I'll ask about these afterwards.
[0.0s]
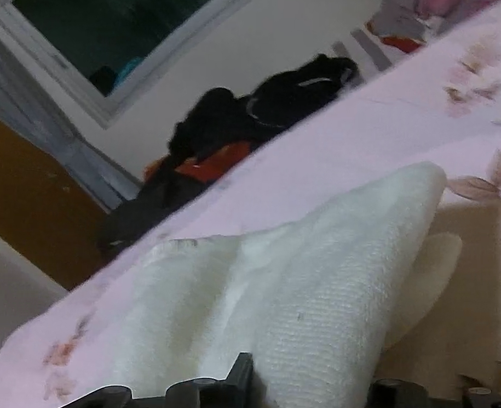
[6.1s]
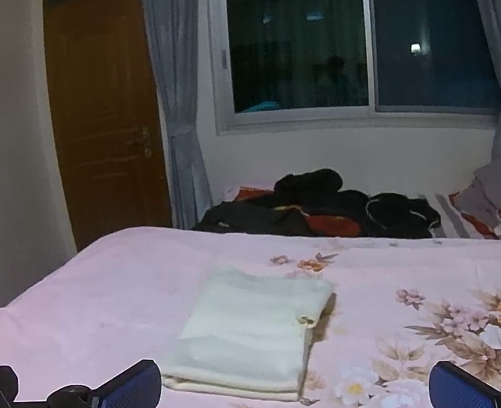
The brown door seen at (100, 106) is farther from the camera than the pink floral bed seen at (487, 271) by 1.81 meters.
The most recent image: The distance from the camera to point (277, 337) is 0.53 meters.
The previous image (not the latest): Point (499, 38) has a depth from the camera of 0.31 meters.
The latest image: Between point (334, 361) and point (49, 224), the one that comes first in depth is point (334, 361).
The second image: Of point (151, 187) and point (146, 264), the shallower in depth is point (146, 264).
